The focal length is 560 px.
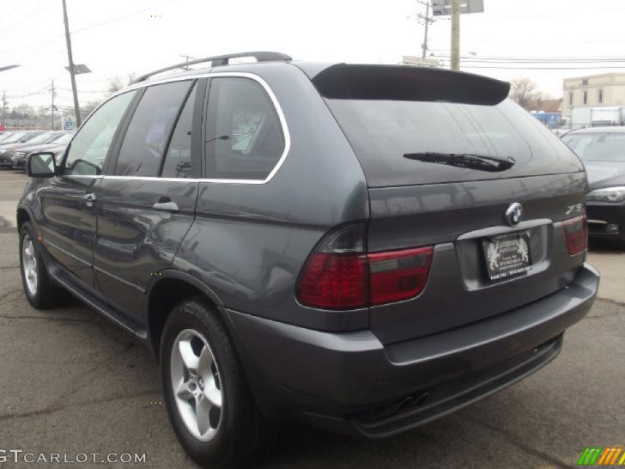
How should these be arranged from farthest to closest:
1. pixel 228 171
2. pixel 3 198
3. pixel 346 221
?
1. pixel 3 198
2. pixel 228 171
3. pixel 346 221

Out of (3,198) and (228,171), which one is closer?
(228,171)

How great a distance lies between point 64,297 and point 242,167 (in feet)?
10.3

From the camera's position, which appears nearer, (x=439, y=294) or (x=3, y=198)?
(x=439, y=294)

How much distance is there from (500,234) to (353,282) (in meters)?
0.75

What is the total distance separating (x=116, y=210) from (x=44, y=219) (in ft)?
5.08

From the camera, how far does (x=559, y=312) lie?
2.58 metres

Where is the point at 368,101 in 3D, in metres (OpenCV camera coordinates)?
(0.24, -0.56, 2.36)

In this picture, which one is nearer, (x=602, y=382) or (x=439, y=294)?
(x=439, y=294)

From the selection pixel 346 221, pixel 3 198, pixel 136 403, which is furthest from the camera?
pixel 3 198

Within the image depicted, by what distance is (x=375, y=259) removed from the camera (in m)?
2.00

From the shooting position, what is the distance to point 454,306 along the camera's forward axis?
2.20 m

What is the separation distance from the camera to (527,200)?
2.45 meters

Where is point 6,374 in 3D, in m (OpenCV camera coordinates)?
(-1.93, 0.89, 3.58)

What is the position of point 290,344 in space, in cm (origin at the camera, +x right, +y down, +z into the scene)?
(-8, 40, 204)

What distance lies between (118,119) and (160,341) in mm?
1549

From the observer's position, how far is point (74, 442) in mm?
2808

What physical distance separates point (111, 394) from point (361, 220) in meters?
2.14

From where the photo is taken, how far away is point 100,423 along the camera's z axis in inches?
117

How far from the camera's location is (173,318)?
263 centimetres

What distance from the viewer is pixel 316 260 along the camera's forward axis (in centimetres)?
200

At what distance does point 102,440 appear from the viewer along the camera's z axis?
2829 millimetres

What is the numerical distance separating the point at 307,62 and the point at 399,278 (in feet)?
3.45
